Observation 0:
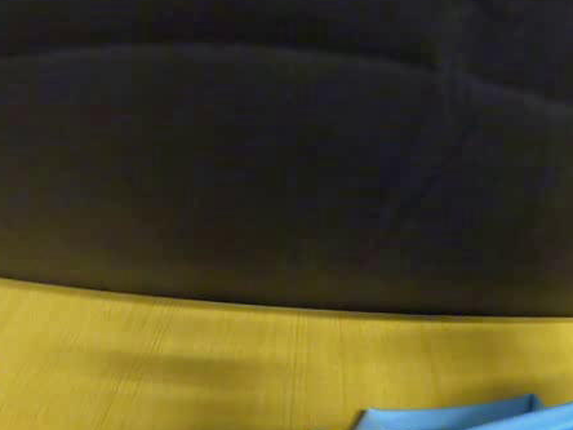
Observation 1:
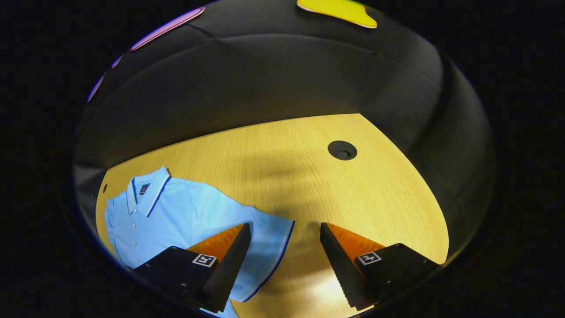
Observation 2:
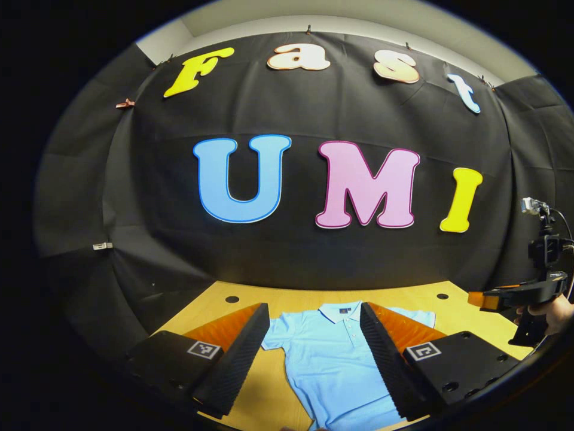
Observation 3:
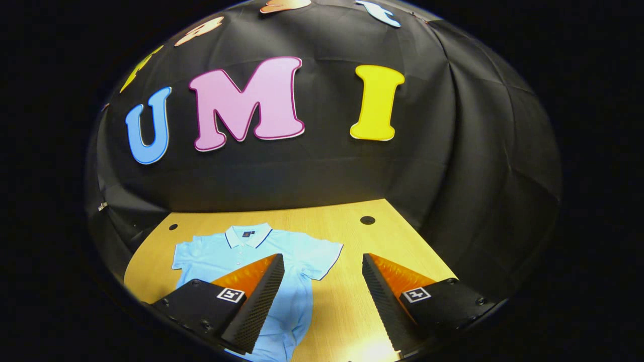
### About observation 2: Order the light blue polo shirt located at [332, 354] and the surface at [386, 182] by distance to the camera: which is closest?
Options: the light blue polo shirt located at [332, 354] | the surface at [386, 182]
the light blue polo shirt located at [332, 354]

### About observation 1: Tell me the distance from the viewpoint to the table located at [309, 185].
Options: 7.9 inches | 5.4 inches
7.9 inches

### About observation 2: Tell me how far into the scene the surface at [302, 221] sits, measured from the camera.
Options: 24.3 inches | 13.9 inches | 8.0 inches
24.3 inches

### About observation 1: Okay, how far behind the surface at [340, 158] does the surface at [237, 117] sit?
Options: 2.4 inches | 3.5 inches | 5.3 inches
2.4 inches

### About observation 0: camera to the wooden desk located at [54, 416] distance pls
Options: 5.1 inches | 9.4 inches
9.4 inches

